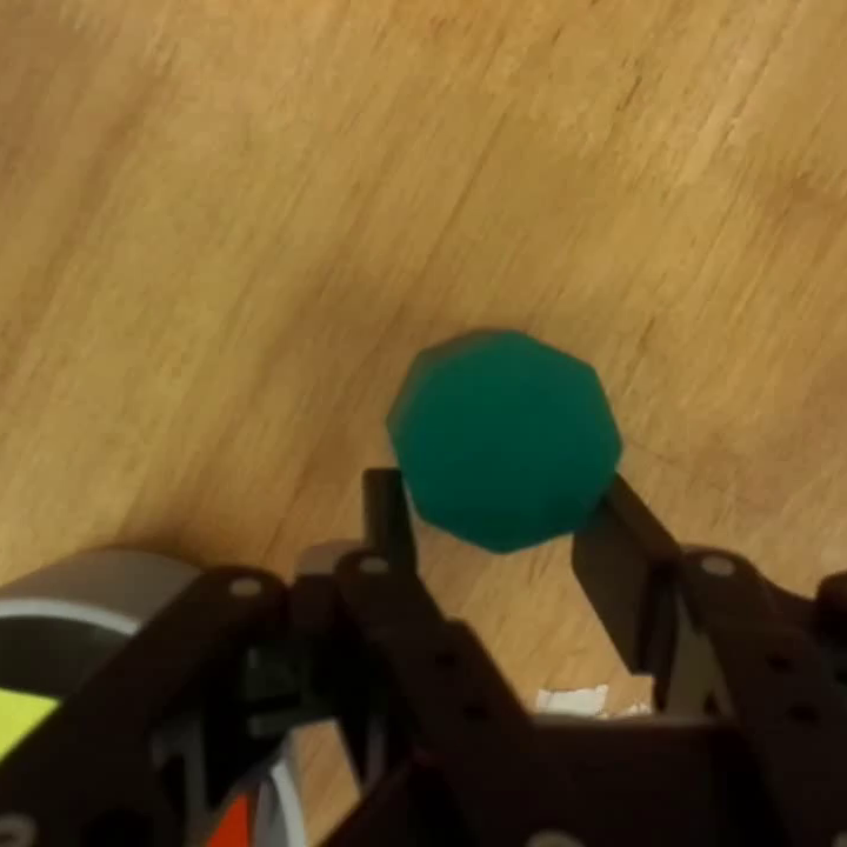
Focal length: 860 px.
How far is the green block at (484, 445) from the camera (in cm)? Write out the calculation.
Physical size: about 3.7 cm
Opposite edges: (403, 475), (606, 401)
Size in pixels = sqrt((606 - 403)^2 + (475 - 401)^2) = 216 px
Distance from the camera = focal length * physical size / size in pixels = 860 * 3.7 / 216 = 14.7 cm
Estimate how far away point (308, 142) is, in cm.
18.0
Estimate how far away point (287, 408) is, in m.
0.188
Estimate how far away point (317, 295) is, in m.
0.184
